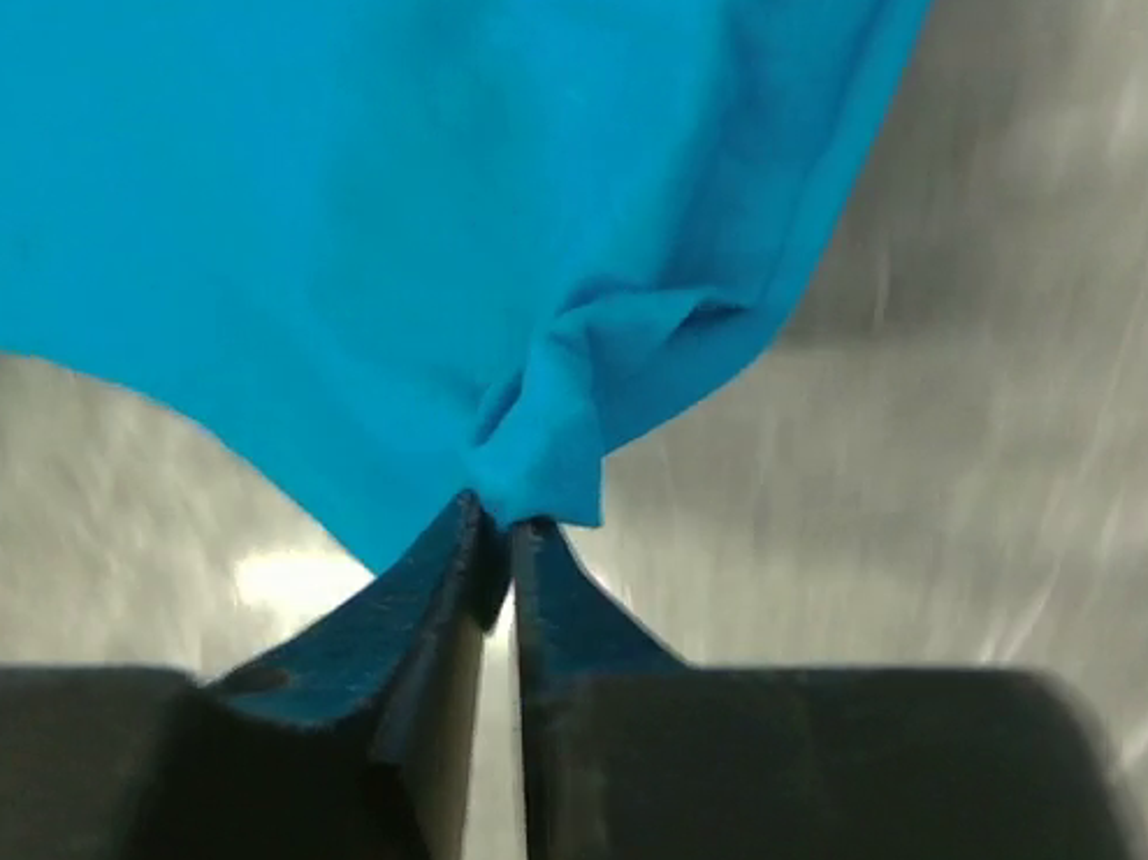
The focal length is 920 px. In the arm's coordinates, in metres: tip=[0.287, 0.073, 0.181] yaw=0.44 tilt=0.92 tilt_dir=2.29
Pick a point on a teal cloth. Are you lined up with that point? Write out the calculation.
Teal cloth: pixel (423, 163)
Going straight down, the gripper lands at: (690, 449)
Gap right in the image ~ -0.078 m
Gap up in the image ~ 0.093 m
Image right, in the arm's axes = (cos(yaw), sin(yaw)) = (cos(0.44), sin(0.44)) = (0.905, 0.426)
Image up, in the arm's axes = (-sin(yaw), cos(yaw)) = (-0.426, 0.905)
Move = gap right * image right + gap up * image up = -0.078 * (0.905, 0.426) + 0.093 * (-0.426, 0.905) = (-0.110, 0.051) m
Target = tip + move = (0.287, 0.073) + (-0.110, 0.051) = (0.177, 0.124) m
Length of the move = sqrt((-0.110)**2 + 0.051**2) = 0.121 m
Lined up (within 0.02 m)? 0.121 >= 0.02, so no
